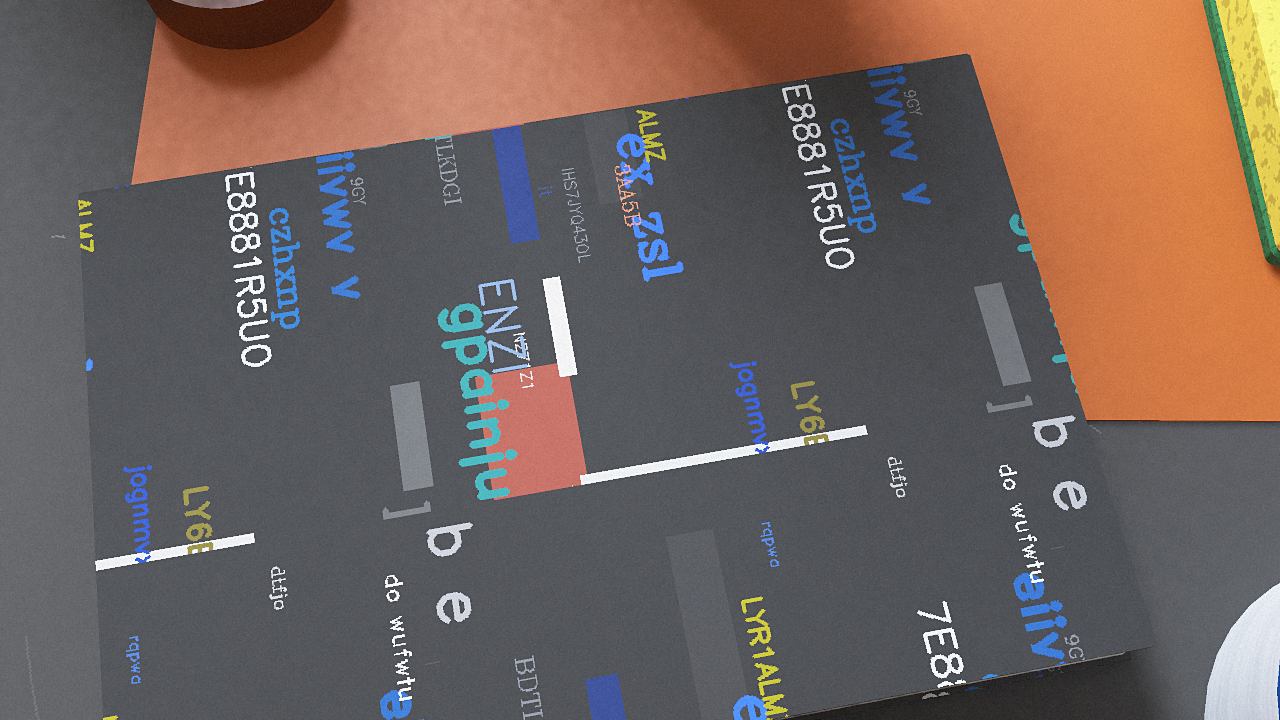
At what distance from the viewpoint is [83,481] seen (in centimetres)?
34.9

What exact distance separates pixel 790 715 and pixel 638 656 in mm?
35

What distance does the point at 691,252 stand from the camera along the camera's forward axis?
35.1cm

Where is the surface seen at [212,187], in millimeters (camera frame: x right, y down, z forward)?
(-107, -43, 357)

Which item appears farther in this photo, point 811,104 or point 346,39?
point 346,39

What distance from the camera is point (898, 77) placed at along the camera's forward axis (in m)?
0.370

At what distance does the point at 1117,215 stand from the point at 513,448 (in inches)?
6.79

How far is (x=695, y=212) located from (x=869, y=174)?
4.5 centimetres

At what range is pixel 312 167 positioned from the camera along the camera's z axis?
0.359 m

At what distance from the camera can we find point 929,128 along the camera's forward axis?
0.365 metres

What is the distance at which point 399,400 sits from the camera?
33.7cm

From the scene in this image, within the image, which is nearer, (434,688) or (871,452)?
(434,688)

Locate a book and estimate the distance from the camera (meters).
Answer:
(596, 422), 0.335 meters

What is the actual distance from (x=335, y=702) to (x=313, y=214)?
0.394 ft

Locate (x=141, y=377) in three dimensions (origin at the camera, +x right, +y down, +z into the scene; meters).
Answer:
(-0.118, 0.004, 0.338)

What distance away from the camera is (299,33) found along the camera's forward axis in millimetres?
396

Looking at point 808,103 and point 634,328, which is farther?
point 808,103

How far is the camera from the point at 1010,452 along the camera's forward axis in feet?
1.092
